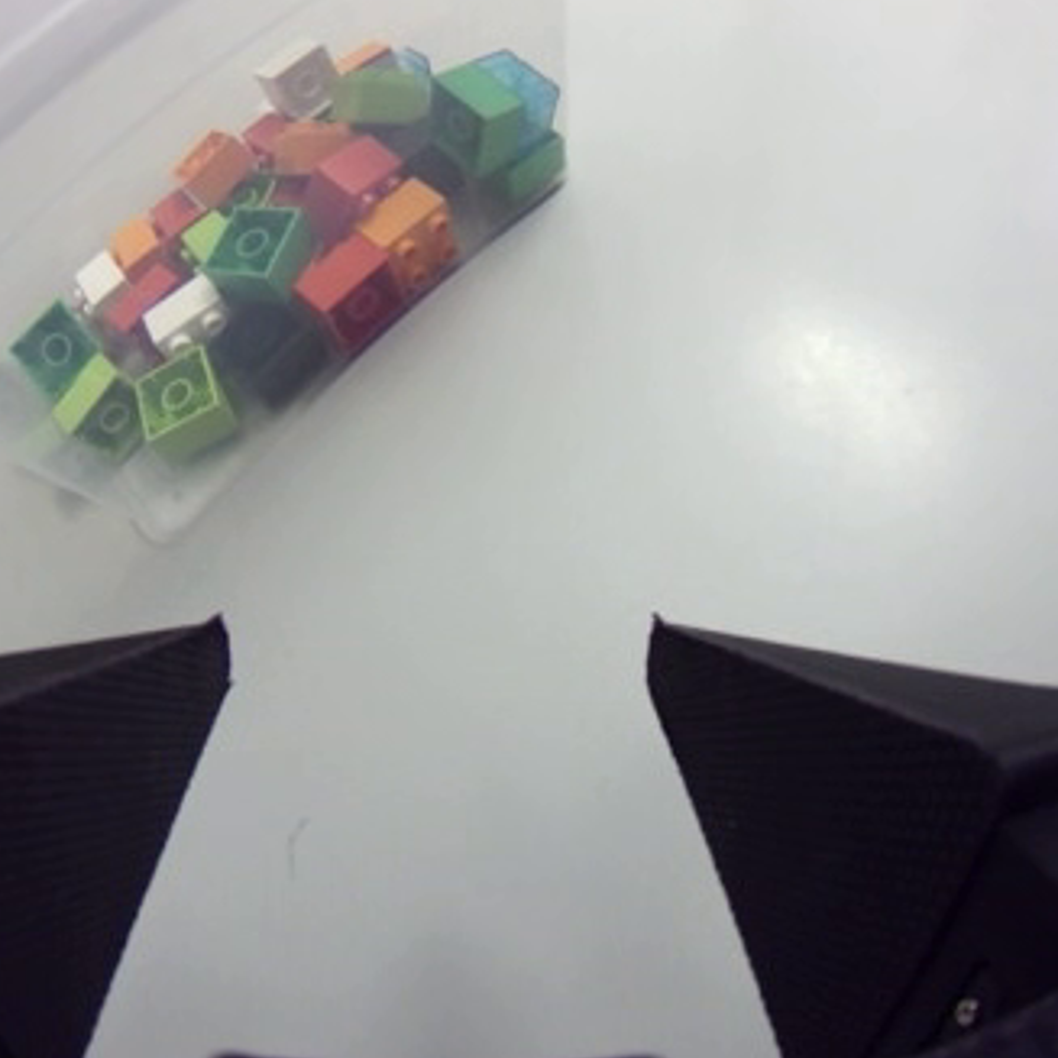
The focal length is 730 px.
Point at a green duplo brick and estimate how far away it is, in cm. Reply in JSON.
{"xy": [182, 402], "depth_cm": 22.8}
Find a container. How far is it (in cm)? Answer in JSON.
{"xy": [82, 131], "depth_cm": 13.8}
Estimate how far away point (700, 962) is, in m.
0.16
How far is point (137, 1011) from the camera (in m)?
0.18
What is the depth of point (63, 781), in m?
0.06
